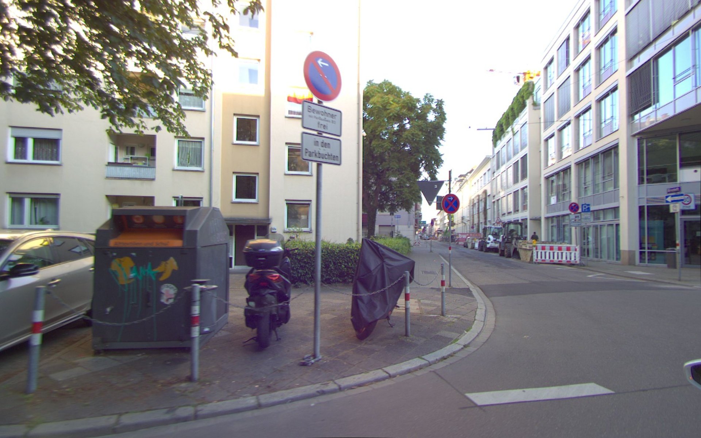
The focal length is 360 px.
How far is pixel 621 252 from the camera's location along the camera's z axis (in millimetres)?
19202

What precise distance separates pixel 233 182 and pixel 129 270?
1411cm

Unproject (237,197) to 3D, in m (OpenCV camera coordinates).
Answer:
(-5.72, -1.16, 17.84)

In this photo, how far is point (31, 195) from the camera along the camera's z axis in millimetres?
15928

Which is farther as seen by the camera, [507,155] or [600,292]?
[507,155]

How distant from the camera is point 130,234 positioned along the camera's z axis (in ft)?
15.1

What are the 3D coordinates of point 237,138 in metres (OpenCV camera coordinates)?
(-6.82, -4.68, 21.12)

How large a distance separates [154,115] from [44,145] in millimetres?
17300

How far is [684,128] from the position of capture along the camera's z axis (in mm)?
17409

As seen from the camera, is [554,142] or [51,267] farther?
[554,142]

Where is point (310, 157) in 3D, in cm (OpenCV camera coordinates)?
(-50, -72, 421)

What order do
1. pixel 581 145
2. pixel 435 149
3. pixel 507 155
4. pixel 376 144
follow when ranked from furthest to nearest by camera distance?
1. pixel 507 155
2. pixel 376 144
3. pixel 435 149
4. pixel 581 145

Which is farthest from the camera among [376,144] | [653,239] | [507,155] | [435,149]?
[507,155]

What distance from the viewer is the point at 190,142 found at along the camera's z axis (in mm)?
17247

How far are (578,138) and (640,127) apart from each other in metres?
6.18

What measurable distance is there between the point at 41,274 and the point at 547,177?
3439cm

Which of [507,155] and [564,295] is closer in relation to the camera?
[564,295]

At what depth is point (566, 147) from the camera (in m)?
26.8

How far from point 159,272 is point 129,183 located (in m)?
14.6

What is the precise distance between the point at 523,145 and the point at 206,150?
31.8 metres

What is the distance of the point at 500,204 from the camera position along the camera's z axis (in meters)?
48.0

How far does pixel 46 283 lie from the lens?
15.5 ft

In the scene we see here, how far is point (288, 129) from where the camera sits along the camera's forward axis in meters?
4.09
